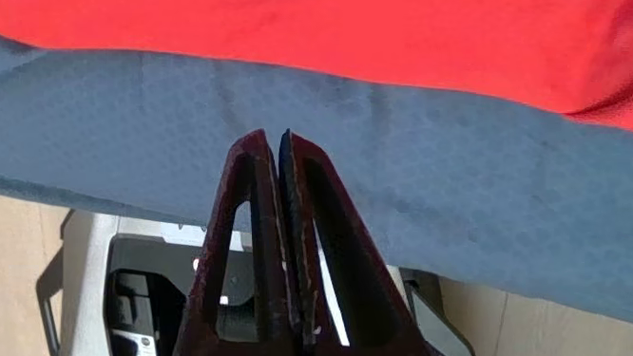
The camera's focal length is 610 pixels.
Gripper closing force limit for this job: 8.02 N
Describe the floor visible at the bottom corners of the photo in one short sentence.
The floor is a pale, light wood-look surface.
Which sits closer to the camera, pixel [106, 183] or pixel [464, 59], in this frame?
Pixel [464, 59]
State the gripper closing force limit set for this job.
8.02 N
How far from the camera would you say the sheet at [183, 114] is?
Approximately 28.1 centimetres
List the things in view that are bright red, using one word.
Cloth
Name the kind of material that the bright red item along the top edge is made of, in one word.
Fabric
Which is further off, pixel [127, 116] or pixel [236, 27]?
Pixel [127, 116]
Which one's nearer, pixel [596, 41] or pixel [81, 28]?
Pixel [596, 41]
